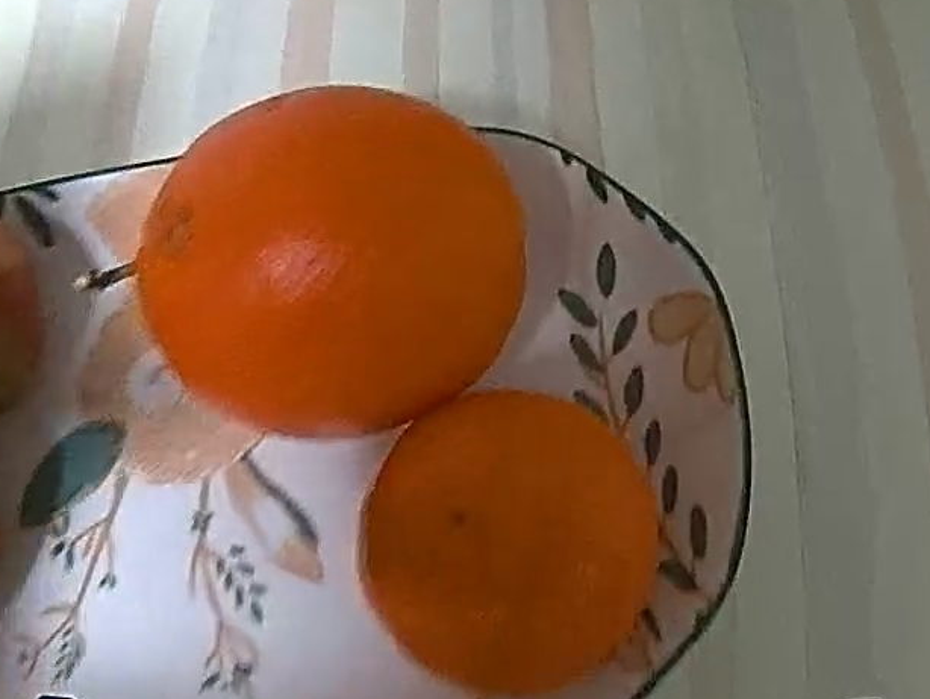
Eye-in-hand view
[request] Hey, can you tell me if the orange at pixel x=508, y=517 is narrower than 9 centimeters? (yes/no)
[reply] Yes
[request] Seen from the wrist camera, is moving the orange at pixel x=508, y=517 toward the plate at pixel x=171, y=579 a move to the right or to the left?
[reply] Left
